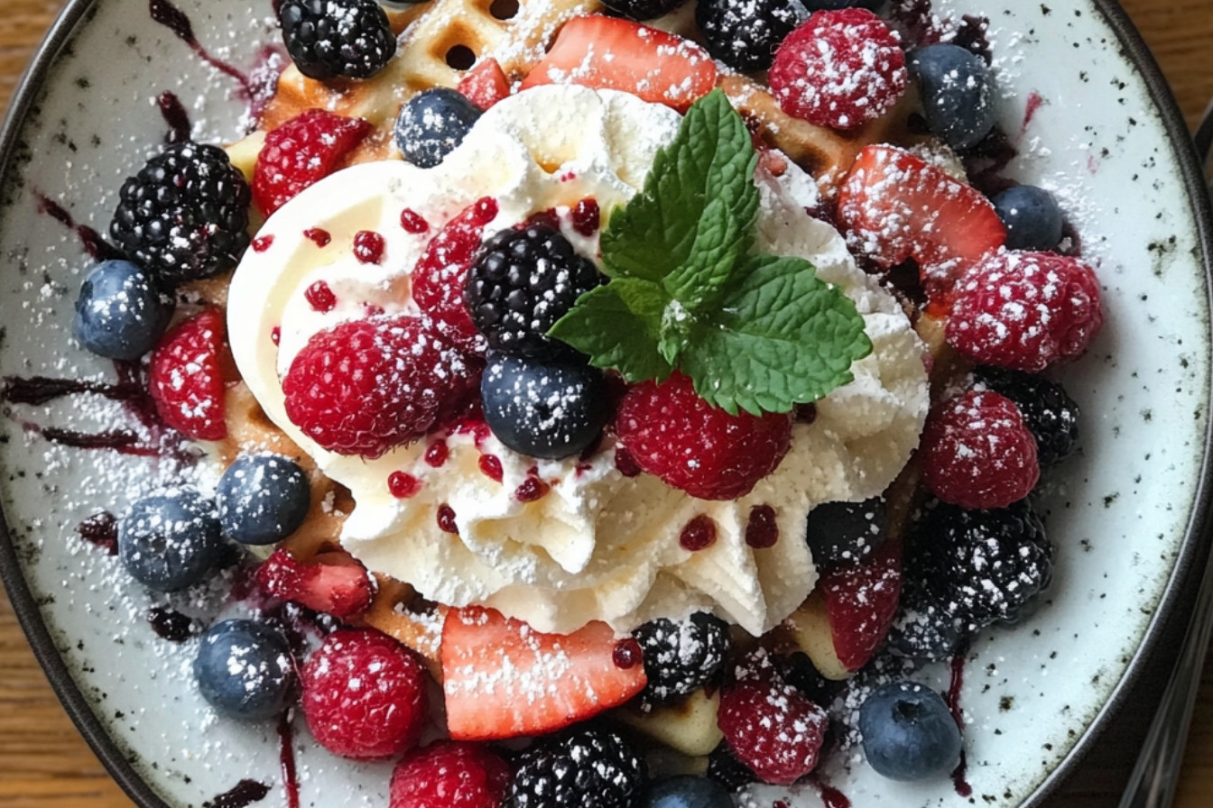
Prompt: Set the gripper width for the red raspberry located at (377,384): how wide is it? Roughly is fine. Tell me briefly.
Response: I'd say 2 cm.

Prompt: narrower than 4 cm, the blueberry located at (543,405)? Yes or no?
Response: Yes

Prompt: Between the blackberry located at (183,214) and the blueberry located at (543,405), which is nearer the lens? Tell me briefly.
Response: The blueberry is in front.

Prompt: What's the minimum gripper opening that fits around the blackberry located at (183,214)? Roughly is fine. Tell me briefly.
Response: Around 2 cm, I'd say.

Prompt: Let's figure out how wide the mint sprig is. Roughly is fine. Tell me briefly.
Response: I'd say 4 cm.

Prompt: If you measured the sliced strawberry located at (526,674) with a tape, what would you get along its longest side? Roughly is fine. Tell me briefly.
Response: close to 3 cm

